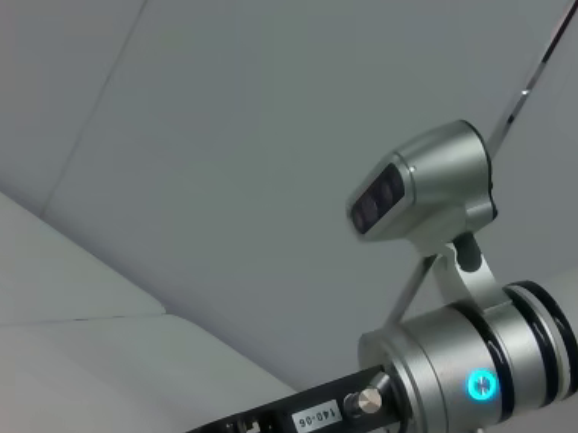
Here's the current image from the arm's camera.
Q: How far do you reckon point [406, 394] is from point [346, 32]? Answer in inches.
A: ~19.9 in
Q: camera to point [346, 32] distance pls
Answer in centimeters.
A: 87.9 cm or so.
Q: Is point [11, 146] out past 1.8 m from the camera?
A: Nope
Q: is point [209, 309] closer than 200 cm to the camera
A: Yep
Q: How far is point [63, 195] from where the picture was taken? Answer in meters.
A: Roughly 0.986 m from the viewpoint.
